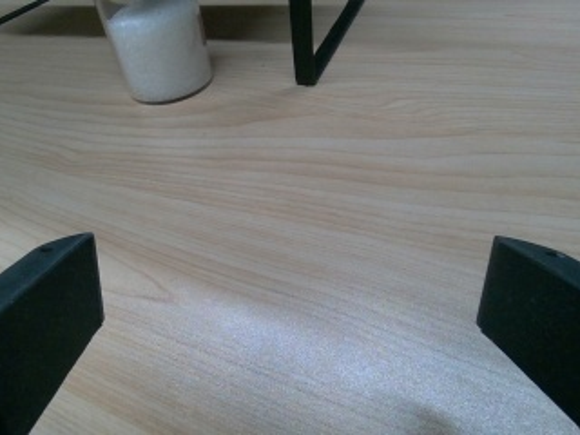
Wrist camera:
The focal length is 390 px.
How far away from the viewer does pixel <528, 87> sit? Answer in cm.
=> 29.2 centimeters
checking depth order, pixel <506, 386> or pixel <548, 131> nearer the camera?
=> Pixel <506, 386>
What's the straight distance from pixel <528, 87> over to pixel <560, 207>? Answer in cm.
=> 12.3 centimeters
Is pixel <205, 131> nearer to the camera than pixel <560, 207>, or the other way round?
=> Pixel <560, 207>
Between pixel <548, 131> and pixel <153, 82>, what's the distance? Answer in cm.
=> 27.4 centimeters
